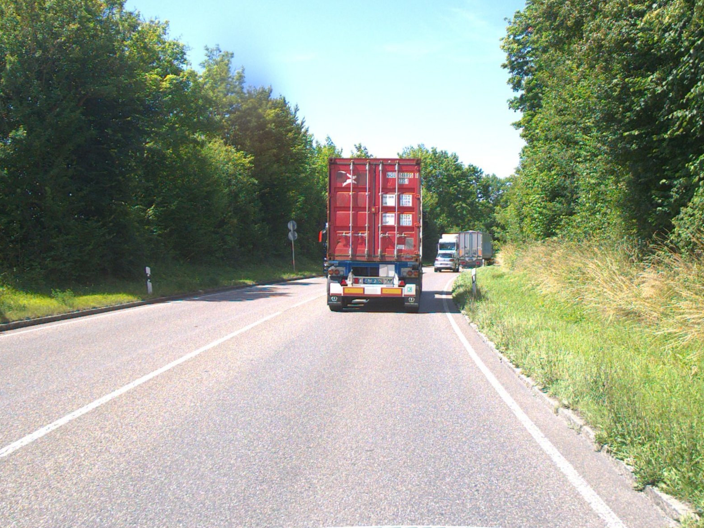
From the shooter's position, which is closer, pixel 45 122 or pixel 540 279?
pixel 540 279

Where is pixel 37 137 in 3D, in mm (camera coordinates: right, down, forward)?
(-9433, -3626, 22134)

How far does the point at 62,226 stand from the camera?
2492 cm

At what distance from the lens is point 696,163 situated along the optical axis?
1263cm

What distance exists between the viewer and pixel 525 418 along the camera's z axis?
6.37 meters

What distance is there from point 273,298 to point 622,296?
10694 mm

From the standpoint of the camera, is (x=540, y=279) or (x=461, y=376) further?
(x=540, y=279)

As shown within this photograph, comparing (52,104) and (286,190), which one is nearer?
(52,104)

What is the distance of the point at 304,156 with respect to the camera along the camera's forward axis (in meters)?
52.0

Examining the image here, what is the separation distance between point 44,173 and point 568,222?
54.7ft

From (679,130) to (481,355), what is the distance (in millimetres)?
6902

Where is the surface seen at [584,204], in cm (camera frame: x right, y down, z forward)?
(749, -184, 2307)

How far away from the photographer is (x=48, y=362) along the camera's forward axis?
375 inches

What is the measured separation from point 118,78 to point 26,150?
4.08 m

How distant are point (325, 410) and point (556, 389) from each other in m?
2.48

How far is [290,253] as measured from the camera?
5572 cm

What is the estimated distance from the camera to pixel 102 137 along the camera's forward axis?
26.7 m

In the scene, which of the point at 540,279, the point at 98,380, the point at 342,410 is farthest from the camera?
the point at 540,279

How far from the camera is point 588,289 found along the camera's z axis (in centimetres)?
1626

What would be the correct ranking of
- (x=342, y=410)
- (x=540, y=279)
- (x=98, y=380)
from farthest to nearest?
(x=540, y=279), (x=98, y=380), (x=342, y=410)

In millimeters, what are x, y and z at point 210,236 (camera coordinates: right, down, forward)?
(-7755, -1434, 40207)

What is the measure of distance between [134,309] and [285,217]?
39164mm

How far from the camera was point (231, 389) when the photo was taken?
7747 mm
